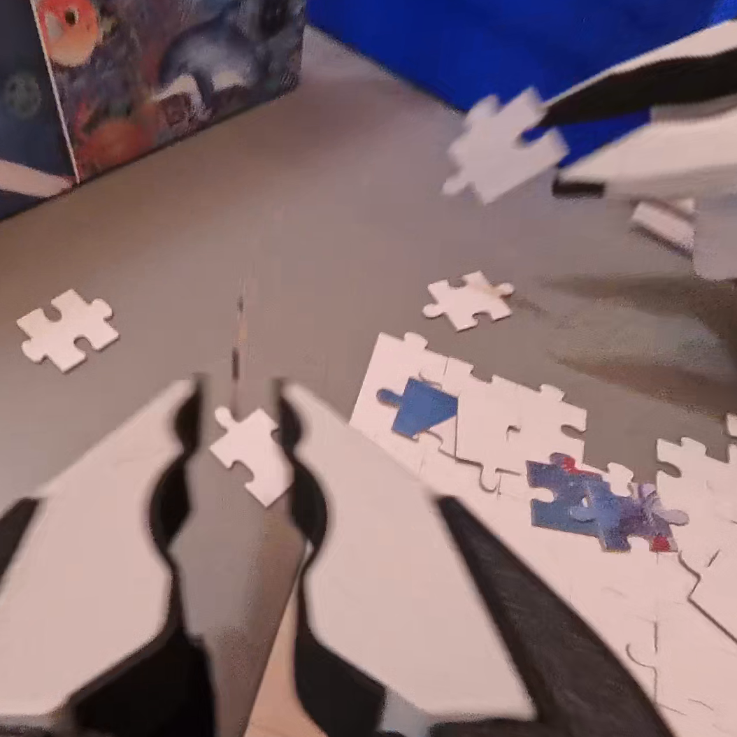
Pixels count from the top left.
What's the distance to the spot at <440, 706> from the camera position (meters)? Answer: Approximately 0.063 meters.
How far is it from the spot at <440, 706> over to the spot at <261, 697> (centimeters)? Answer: Approximately 12.2 centimeters.
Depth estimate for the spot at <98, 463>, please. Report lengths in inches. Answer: Approximately 3.6 inches.
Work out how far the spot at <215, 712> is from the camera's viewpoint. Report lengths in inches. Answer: Approximately 6.0 inches.
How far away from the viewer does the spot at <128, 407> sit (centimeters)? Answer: Approximately 20.0 centimeters.
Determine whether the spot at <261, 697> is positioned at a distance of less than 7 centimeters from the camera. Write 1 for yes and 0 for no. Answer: 0
